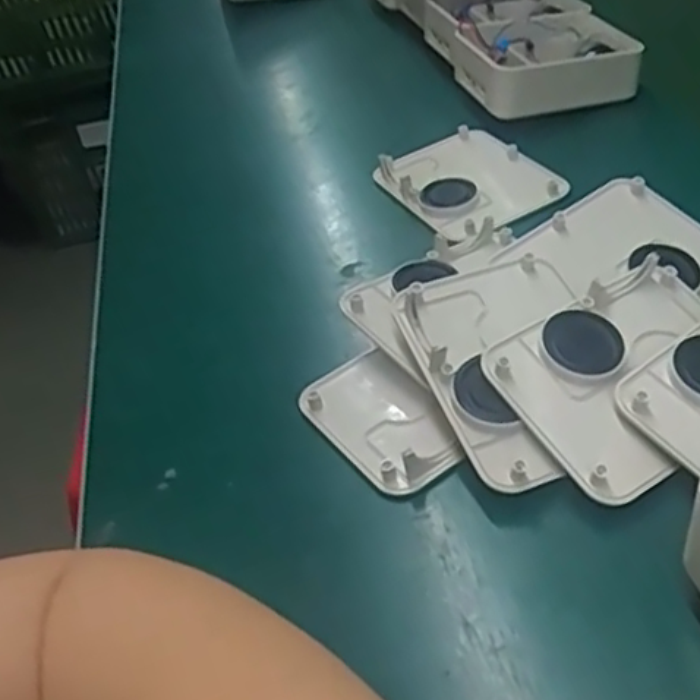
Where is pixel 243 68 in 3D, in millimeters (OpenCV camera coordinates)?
(-106, -285, 854)

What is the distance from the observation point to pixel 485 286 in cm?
44.8

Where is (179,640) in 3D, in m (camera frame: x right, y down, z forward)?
(-0.049, 0.084, 0.258)

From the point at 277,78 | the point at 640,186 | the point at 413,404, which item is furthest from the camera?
the point at 277,78

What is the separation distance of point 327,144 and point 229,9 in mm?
338

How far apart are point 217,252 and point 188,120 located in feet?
0.609

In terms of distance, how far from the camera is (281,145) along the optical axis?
689 mm

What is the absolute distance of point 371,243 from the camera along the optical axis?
567 mm

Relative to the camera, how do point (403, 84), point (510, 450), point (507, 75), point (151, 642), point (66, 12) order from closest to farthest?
point (151, 642) < point (510, 450) < point (507, 75) < point (403, 84) < point (66, 12)

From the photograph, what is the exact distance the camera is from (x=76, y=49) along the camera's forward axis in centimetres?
179.5

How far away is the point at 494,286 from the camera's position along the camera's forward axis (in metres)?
0.449

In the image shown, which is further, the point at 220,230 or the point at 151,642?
the point at 220,230

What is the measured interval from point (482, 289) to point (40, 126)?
5.785ft

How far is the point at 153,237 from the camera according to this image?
66.4 cm

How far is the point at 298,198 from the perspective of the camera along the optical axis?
2.032 feet

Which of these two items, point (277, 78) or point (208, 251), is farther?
point (277, 78)

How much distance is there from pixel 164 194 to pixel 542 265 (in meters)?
0.354

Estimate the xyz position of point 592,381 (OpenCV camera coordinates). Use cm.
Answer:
(11.5, 1.5, 39.4)

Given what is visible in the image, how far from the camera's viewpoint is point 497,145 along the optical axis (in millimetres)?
620

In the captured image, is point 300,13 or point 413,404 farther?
point 300,13

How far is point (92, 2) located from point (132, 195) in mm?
1336

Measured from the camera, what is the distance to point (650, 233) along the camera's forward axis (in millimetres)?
482

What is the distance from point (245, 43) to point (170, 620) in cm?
76.0
